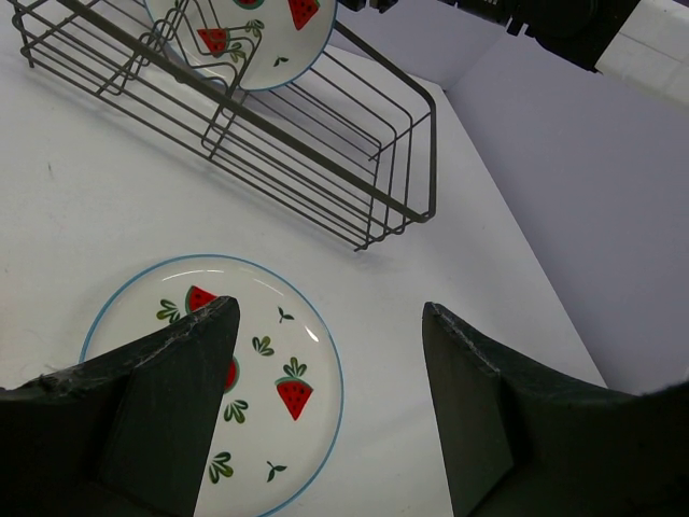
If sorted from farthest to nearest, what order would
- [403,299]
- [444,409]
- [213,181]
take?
1. [403,299]
2. [213,181]
3. [444,409]

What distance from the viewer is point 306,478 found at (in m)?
0.326

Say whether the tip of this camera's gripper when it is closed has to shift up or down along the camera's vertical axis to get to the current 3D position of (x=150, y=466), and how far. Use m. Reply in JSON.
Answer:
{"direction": "down", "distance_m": 0.025}

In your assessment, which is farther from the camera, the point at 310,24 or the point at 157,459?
the point at 310,24

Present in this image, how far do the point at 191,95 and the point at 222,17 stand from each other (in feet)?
0.294

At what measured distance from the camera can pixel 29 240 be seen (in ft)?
0.981

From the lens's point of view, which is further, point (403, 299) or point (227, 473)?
point (403, 299)

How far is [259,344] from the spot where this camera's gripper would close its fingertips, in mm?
229

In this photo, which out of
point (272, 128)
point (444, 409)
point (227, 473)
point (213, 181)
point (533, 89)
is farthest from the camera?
point (533, 89)

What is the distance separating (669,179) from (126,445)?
31.92 inches

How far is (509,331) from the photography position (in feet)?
1.982

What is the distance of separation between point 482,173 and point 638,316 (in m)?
0.363

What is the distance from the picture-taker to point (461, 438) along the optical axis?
0.098m

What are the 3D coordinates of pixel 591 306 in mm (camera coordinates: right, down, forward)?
(440, 78, 747)

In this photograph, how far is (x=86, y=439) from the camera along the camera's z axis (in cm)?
6.4

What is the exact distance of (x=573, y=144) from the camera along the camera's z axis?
759 millimetres

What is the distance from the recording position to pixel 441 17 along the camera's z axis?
76.8cm

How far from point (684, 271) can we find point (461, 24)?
577 mm

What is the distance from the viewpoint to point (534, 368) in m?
0.086

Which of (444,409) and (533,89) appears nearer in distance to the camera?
(444,409)

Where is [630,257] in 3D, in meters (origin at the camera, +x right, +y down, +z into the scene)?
(0.476, -0.007, 0.697)

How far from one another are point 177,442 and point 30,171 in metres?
0.323

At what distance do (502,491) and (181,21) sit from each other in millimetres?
525

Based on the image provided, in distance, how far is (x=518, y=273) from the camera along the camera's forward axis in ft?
2.313

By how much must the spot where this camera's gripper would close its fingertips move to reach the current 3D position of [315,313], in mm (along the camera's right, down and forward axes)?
(-22, 33, 261)

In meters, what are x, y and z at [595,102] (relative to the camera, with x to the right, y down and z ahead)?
(0.436, -0.277, 0.727)

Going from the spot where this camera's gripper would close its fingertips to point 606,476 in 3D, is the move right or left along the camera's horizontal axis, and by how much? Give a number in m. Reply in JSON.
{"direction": "right", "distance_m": 0.037}
